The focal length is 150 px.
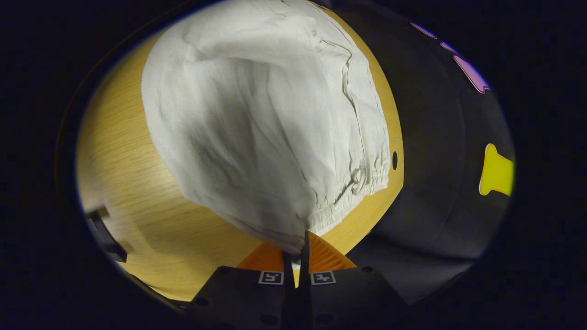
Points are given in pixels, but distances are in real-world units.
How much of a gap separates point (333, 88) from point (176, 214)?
0.23m

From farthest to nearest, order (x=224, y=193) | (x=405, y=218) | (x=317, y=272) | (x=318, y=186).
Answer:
(x=405, y=218)
(x=318, y=186)
(x=224, y=193)
(x=317, y=272)

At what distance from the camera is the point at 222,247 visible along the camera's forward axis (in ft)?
0.34

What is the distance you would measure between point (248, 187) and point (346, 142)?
13.4cm

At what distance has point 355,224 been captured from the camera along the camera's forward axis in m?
0.25

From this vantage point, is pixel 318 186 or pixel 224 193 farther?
pixel 318 186

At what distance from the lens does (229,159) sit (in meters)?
0.10

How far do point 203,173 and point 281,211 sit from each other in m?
0.07

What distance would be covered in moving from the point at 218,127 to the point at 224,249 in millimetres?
120

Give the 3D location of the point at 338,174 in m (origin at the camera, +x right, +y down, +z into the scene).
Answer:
(0.052, 0.007, 0.167)

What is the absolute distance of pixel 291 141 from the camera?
0.13m

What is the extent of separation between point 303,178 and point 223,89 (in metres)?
0.12

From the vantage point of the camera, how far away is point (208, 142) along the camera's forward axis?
93 mm

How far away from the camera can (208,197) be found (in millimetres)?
94

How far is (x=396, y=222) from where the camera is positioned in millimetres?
469

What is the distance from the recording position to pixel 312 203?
148 millimetres

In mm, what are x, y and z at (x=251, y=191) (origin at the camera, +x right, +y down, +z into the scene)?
(-34, 21, 113)

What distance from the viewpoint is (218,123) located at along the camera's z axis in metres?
0.10

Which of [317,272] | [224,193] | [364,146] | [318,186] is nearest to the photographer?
[317,272]

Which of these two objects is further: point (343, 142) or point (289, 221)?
point (343, 142)

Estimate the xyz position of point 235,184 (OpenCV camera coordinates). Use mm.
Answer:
(-45, 14, 106)

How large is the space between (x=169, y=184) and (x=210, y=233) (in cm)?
5.7

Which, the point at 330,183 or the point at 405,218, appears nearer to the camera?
the point at 330,183
